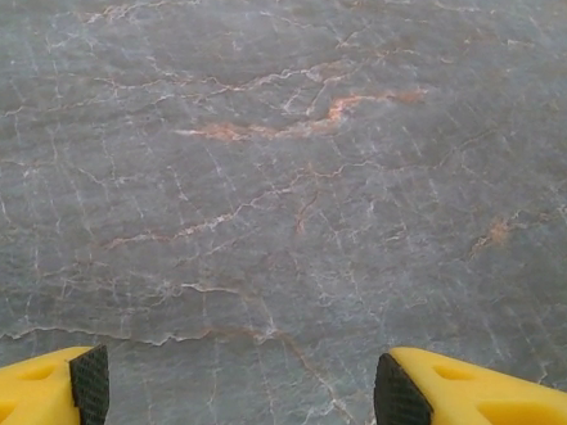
[request] does the point at x=120, y=195 exceed 20 inches in distance from the camera
[reply] No.
[request] between the point at x=421, y=73 and the point at x=165, y=393 which is further from camera
[reply] The point at x=421, y=73.
[request] Of the two, the point at x=214, y=22 and the point at x=61, y=326, which one is farther back?
[reply] The point at x=214, y=22.
[request] Distance, the point at x=214, y=22 to the point at x=342, y=276?
[reply] ~6.6 inches.
[request] farther from camera: the point at x=342, y=276 or the point at x=80, y=211?
[reply] The point at x=342, y=276.
[request] Any idea how far the point at x=165, y=393 is from the point at x=80, y=211?
[reply] ~3.1 inches.
